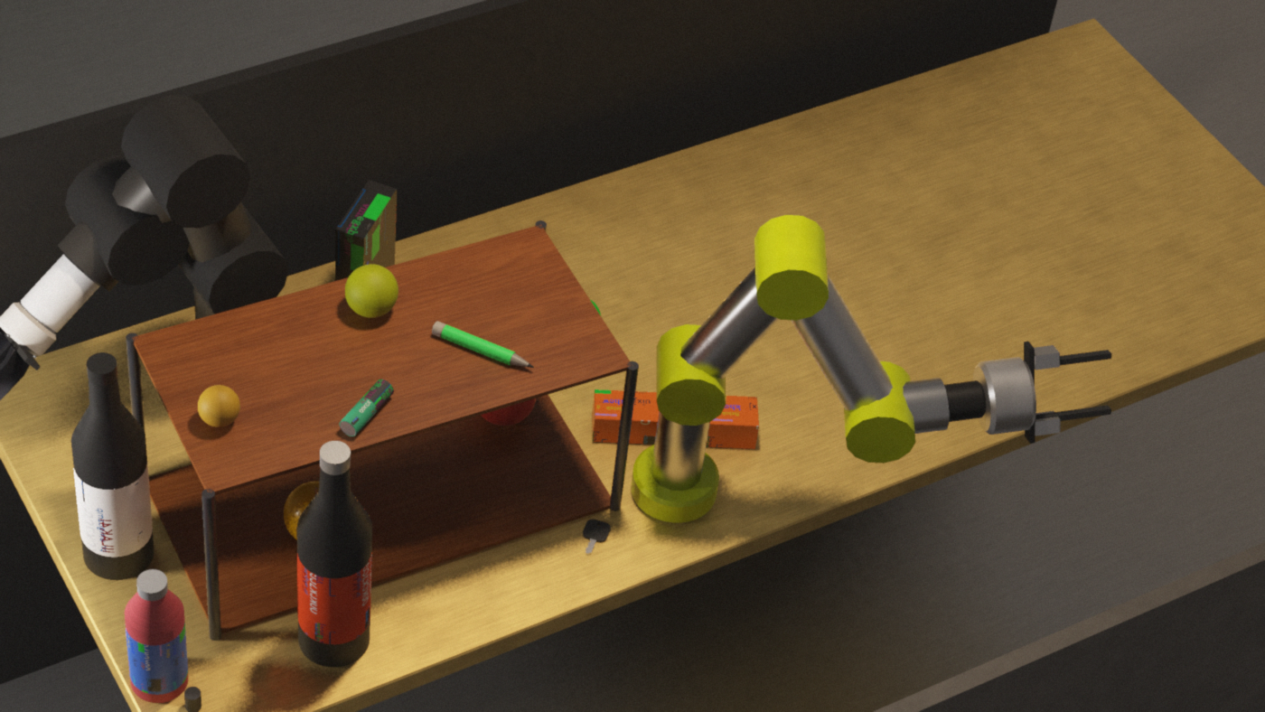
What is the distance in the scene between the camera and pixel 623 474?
9.449ft

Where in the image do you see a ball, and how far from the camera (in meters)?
[371, 291], 2.733 meters

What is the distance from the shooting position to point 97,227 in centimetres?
275.7

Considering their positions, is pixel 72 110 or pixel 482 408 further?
pixel 72 110

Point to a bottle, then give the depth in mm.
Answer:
[111,479], 2675 mm

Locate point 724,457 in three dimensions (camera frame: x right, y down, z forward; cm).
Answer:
(10.6, 11.7, 299.2)

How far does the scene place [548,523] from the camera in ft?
9.49

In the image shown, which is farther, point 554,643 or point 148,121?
point 554,643

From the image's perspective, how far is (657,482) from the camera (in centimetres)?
291.0

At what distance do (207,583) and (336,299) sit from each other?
336 mm

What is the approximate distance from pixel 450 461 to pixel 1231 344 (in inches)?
38.71

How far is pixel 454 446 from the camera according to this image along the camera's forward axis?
2.96m

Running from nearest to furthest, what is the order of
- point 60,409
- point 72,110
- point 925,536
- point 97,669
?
1. point 60,409
2. point 97,669
3. point 925,536
4. point 72,110

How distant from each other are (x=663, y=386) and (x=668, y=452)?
4.80 inches

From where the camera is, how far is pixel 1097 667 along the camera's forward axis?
8.982ft

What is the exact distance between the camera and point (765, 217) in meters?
3.28

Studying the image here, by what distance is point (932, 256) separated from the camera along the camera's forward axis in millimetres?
3254

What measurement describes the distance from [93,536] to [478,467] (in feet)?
1.46

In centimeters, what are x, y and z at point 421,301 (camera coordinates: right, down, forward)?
(-22.7, -5.9, 279.7)
